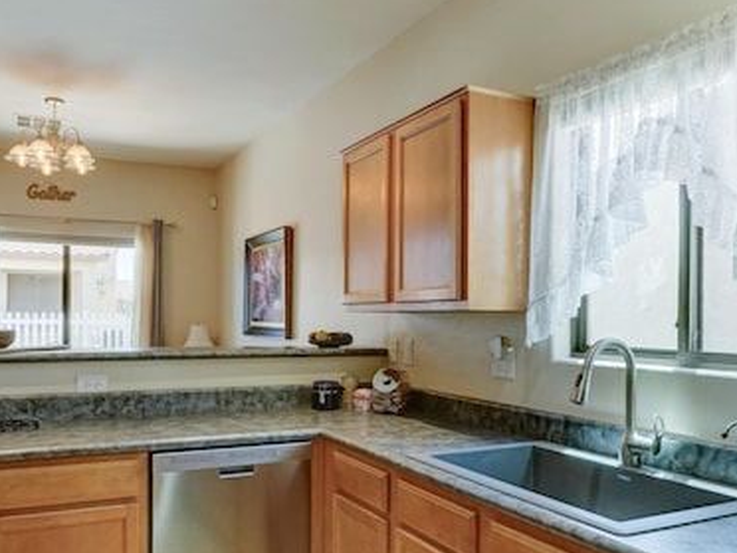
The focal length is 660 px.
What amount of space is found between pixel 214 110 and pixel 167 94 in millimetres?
393

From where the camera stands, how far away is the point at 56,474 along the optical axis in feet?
6.74

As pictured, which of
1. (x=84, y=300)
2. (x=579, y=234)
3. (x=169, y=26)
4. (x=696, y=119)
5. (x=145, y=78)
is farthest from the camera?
(x=84, y=300)

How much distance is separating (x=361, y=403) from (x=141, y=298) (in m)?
3.46

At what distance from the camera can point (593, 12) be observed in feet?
7.36

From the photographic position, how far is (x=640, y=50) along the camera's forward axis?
198 centimetres

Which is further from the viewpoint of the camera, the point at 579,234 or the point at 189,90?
the point at 189,90

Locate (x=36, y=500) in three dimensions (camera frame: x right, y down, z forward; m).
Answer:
(-1.06, 0.72, 2.03)

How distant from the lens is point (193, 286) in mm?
6054

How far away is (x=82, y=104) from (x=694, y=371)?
13.1ft

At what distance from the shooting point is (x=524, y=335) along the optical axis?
2.46m

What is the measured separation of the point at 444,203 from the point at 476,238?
0.18 m

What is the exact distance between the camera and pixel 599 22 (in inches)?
87.4

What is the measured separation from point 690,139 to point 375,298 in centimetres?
132

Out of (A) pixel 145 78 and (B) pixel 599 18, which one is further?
(A) pixel 145 78

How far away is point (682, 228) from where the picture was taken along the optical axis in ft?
6.56

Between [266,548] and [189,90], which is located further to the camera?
[189,90]

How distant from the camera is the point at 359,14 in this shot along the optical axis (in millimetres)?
3121

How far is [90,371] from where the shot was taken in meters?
2.60

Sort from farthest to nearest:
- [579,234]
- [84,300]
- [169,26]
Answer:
1. [84,300]
2. [169,26]
3. [579,234]

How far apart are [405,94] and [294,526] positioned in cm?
206

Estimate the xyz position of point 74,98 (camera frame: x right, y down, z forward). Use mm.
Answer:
(-1891, -1136, 4227)

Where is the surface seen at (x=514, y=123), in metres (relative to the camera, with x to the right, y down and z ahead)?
(0.50, -0.52, 2.34)
